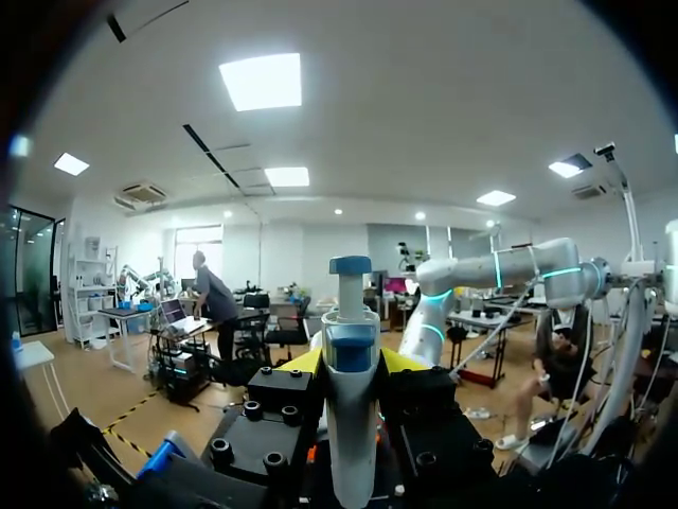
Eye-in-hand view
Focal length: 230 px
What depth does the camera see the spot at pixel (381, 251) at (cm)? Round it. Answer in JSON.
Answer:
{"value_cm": 560}
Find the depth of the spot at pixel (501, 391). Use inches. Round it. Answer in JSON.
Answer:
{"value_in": 66}
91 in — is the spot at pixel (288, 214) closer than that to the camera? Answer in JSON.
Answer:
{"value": false}
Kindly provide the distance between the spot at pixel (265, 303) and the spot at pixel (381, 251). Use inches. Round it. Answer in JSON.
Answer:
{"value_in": 146}
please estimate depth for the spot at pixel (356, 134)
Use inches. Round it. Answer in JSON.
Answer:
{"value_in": 81}
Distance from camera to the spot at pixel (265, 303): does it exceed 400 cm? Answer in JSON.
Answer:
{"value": false}
